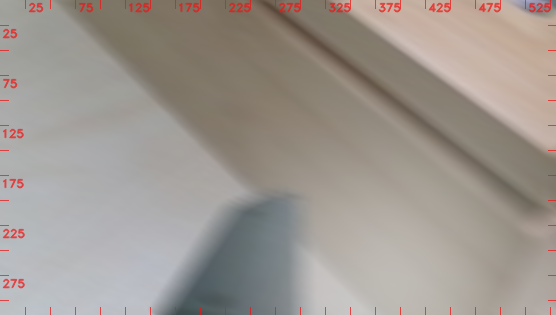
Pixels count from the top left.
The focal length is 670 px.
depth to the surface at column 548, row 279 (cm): 14.2
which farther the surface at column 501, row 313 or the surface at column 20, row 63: surface at column 20, row 63
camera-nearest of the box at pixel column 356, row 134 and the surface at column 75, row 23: box at pixel column 356, row 134
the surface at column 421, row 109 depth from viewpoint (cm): 11.5
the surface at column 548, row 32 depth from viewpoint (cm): 11.1
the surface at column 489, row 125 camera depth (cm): 10.2
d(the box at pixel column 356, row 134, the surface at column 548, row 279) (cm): 5.5
